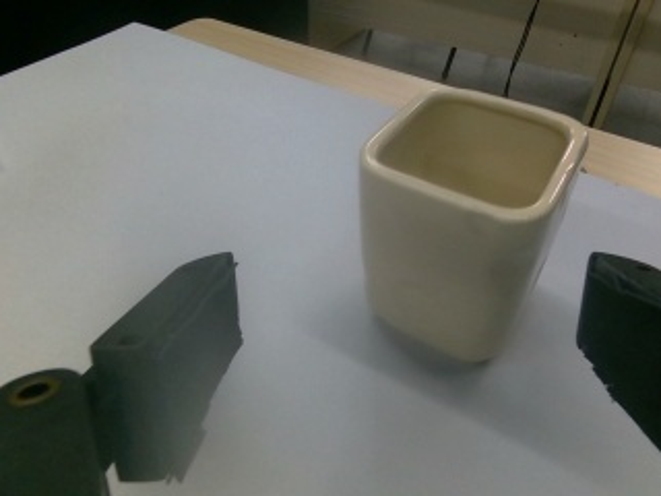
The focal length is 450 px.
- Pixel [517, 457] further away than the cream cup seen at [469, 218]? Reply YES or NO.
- YES
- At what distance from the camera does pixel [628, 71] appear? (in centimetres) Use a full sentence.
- The camera sees pixel [628, 71] at a depth of 120.5 centimetres.
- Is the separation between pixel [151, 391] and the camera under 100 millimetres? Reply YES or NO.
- YES
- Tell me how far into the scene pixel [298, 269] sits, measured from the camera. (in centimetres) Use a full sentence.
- Along the camera's viewing axis, pixel [298, 269] is 28.6 centimetres out.
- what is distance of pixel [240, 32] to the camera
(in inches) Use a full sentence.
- Seen from the camera, pixel [240, 32] lies at a depth of 23.9 inches.
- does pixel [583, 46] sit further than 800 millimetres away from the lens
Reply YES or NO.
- YES
